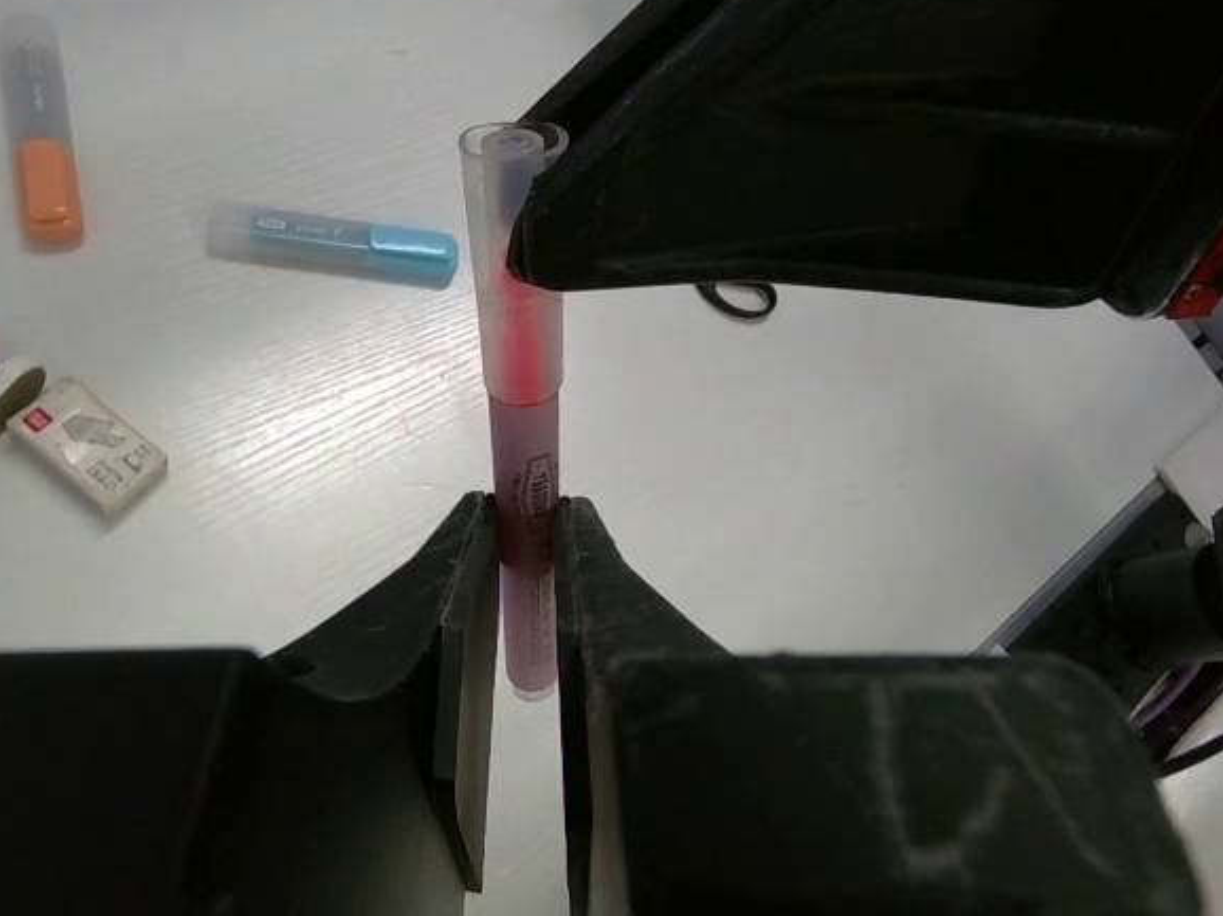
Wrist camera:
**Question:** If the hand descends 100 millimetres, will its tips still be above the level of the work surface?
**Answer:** yep

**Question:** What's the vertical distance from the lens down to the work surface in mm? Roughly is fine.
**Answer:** 368

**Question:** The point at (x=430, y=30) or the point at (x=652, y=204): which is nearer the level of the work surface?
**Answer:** point at (x=430, y=30)

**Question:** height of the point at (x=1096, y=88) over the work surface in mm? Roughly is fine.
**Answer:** 317

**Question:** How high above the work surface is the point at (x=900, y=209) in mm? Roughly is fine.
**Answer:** 298

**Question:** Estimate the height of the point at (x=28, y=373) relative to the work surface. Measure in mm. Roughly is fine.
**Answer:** 20

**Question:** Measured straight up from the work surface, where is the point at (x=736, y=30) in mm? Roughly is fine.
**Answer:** 310

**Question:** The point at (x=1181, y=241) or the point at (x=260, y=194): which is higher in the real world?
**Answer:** point at (x=1181, y=241)

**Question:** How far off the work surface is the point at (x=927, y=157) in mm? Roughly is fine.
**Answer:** 304

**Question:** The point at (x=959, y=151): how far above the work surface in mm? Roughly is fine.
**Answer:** 306

